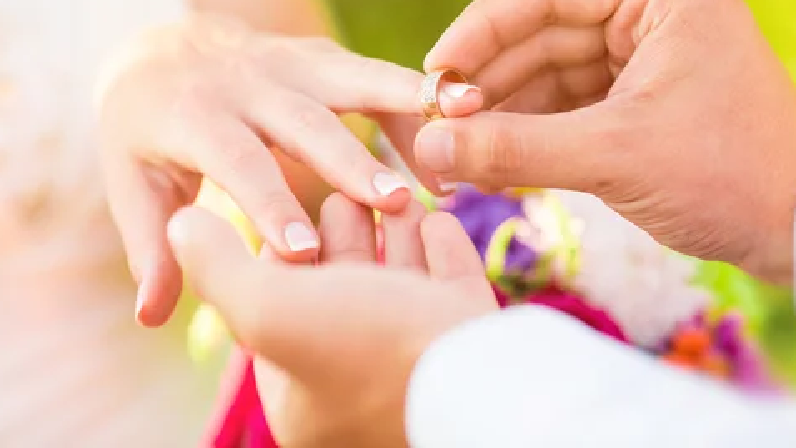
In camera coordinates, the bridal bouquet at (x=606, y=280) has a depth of 61.6 centimeters.
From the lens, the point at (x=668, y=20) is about 56.3 centimeters away.
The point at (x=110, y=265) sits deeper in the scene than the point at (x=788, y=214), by 15.9 centimeters.
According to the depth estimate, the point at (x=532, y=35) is 59.7 centimeters from the camera.
